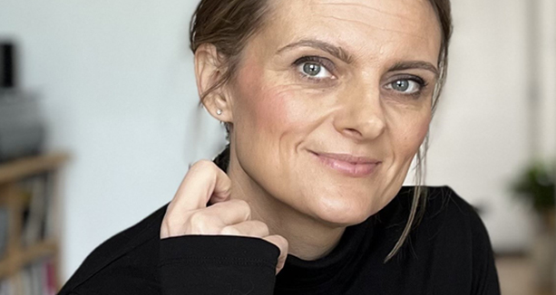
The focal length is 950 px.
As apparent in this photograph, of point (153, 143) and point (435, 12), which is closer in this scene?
point (435, 12)

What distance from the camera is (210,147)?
8.64 feet

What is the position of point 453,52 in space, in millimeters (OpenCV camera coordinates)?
(1124, -614, 6100)

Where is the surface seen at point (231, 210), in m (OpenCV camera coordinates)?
(-0.04, 0.05, 0.76)

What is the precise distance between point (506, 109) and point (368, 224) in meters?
5.87

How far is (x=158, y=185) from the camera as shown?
8.53 ft

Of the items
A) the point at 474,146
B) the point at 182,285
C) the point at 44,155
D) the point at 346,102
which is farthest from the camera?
the point at 474,146

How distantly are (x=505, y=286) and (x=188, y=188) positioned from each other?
5.10 meters

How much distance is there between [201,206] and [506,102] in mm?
6085

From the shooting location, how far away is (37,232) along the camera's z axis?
254cm

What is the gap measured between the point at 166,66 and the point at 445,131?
14.2ft

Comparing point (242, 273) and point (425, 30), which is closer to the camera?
point (242, 273)

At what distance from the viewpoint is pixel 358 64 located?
0.84m

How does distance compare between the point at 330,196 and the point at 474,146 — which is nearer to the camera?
the point at 330,196

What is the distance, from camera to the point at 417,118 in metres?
0.89

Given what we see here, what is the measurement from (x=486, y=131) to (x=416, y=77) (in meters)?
5.95

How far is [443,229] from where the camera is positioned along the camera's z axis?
1.03m

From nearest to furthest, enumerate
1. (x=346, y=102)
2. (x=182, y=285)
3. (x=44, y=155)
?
(x=182, y=285) < (x=346, y=102) < (x=44, y=155)

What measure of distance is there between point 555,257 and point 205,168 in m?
5.10

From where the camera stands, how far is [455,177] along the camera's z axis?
6.70 meters

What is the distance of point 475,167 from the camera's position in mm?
6710

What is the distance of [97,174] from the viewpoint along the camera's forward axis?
2614 millimetres

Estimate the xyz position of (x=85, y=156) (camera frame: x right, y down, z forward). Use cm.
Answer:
(-52, 2, 261)
